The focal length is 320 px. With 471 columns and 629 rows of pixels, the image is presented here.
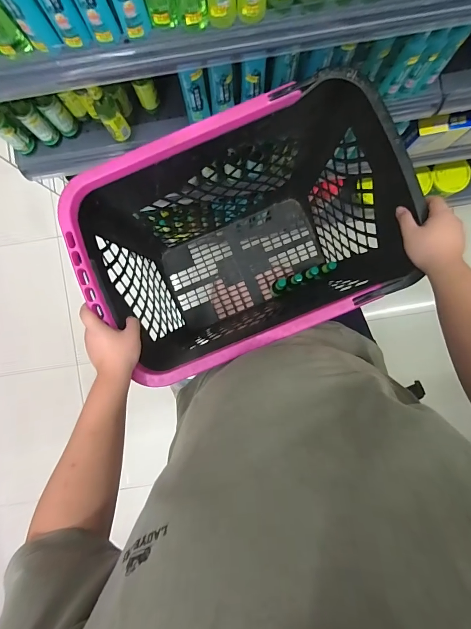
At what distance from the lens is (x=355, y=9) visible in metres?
0.432

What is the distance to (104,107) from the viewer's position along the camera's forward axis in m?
0.560

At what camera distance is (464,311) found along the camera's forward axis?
43.6cm

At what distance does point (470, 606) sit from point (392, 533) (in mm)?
40

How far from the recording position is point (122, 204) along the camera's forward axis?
2.114ft

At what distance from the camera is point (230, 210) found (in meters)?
0.937

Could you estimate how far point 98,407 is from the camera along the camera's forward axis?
444 millimetres

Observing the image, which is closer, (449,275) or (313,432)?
(313,432)

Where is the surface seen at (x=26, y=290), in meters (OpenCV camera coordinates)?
(-1.182, -0.135, 1.813)

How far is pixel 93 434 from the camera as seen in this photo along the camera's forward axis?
42.6cm

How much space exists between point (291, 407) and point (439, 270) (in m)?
0.331

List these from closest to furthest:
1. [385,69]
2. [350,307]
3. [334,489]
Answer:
[334,489]
[350,307]
[385,69]

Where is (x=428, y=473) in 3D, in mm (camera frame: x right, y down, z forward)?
(126, 103, 210)

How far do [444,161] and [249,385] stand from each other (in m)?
1.225

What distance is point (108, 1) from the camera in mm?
386

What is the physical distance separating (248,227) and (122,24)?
58.2 cm

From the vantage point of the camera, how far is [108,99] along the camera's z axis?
0.556 metres

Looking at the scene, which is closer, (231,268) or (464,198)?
(231,268)

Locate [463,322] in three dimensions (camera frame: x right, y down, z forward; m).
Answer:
(0.307, 0.010, 0.433)

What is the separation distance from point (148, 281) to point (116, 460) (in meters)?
0.461

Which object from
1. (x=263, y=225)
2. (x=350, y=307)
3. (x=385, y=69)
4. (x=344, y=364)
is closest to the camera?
(x=344, y=364)

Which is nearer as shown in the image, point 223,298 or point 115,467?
point 115,467

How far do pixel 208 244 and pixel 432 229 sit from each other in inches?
23.94
